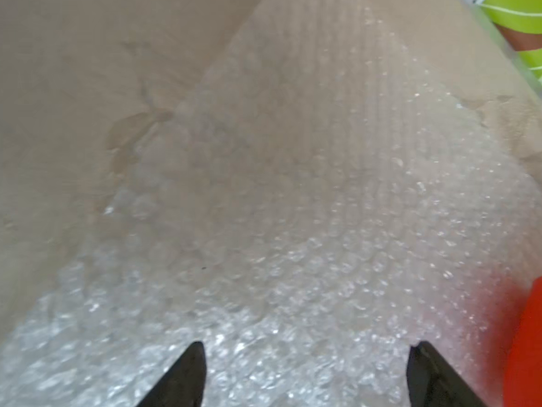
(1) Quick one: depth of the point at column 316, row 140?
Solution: I'd estimate 15.4 cm.
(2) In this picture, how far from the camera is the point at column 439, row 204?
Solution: The depth is 17.4 cm.
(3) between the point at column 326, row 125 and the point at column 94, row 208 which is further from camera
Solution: The point at column 326, row 125 is the more distant one.
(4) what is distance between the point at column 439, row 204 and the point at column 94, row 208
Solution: Just about 17.4 cm.
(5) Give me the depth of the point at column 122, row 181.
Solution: I'd say 13.1 cm.
